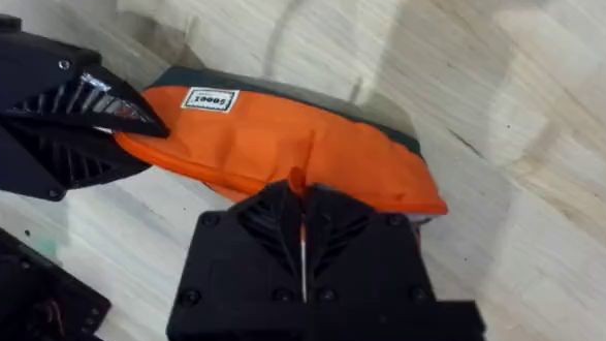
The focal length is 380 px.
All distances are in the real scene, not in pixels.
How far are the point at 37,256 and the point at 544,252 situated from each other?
504 millimetres

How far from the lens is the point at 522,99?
10.06 inches

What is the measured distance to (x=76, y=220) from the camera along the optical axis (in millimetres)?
392

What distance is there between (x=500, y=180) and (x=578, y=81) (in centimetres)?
8.2

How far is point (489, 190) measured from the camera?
0.938 ft

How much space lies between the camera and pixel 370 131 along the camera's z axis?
0.233 meters

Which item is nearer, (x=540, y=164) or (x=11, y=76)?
(x=11, y=76)

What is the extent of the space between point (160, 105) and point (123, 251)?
209 mm

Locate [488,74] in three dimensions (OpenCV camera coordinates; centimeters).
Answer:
(12.5, -6.5, 25.4)

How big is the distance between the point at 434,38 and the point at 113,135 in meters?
0.218

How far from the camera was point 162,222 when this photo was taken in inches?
14.52

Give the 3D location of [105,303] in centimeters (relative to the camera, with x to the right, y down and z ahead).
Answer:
(-22.5, 15.1, 43.1)

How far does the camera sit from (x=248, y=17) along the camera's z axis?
0.271 meters

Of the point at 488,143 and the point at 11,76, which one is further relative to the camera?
the point at 488,143

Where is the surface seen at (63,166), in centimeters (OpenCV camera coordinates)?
(-14.1, -0.2, 22.1)

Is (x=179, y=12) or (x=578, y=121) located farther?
(x=179, y=12)

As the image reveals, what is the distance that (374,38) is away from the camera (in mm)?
260

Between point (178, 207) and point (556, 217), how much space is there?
0.317m

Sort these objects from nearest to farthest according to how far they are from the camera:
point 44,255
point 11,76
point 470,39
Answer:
point 11,76 < point 470,39 < point 44,255

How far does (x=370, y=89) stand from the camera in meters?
0.274

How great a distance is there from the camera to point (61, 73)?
0.194 metres

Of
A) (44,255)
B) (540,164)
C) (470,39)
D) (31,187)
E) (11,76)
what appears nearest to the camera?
(11,76)

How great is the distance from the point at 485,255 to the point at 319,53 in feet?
0.687
